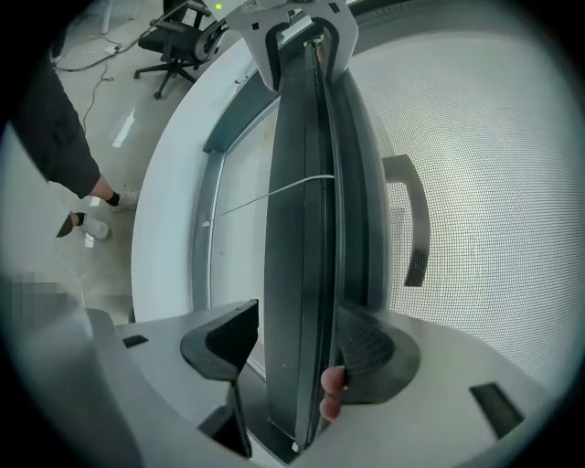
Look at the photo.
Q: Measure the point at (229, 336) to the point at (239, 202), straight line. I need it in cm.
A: 49.1 cm or so.
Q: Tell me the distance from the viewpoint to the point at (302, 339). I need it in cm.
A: Its depth is about 12.2 cm.
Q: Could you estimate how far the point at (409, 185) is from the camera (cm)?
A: It's 10.2 cm away.
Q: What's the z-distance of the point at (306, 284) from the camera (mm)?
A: The point at (306, 284) sits about 119 mm away.
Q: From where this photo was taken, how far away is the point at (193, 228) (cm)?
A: I'd estimate 60.1 cm.
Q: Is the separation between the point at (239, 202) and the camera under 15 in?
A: No
